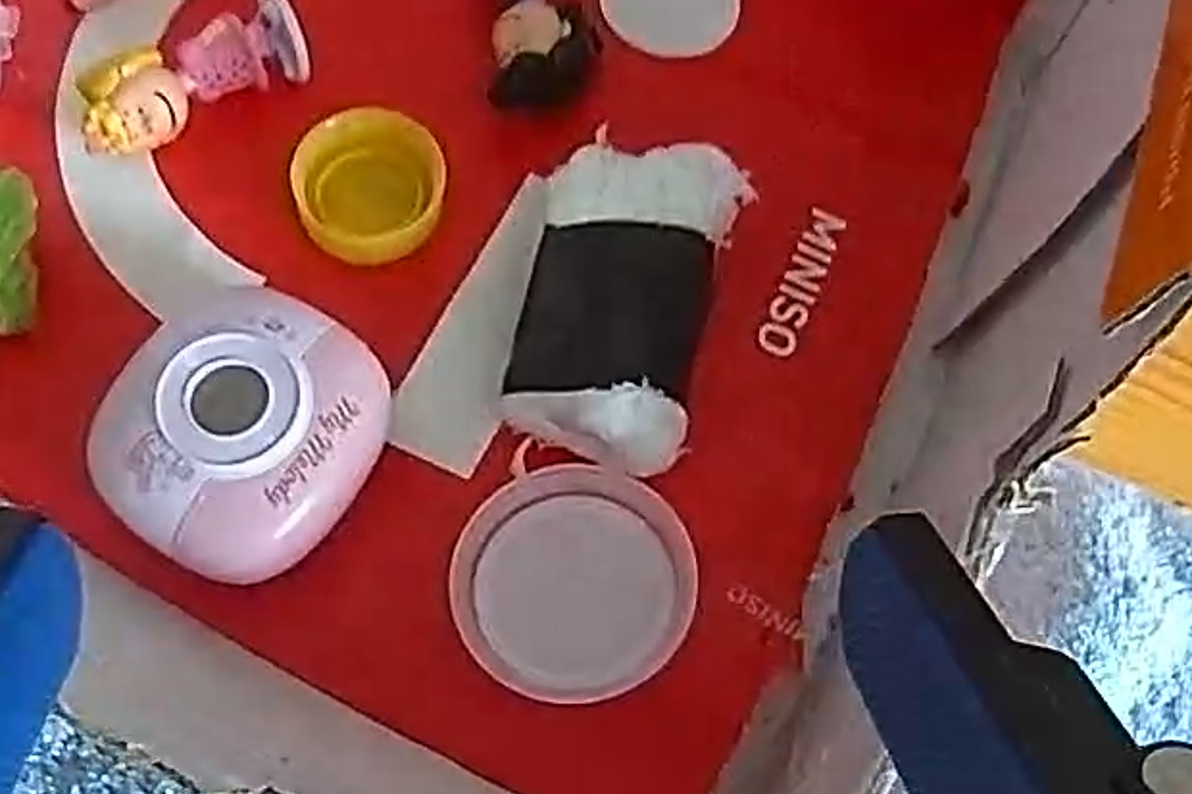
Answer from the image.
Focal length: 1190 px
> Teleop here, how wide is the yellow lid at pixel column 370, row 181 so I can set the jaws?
2.9 centimetres
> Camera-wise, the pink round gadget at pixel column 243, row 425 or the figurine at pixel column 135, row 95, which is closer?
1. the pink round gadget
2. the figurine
1
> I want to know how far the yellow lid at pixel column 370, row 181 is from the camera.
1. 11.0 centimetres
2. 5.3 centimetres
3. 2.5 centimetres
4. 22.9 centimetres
4
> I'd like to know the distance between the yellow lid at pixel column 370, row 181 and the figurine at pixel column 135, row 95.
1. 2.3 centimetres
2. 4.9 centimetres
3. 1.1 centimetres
2
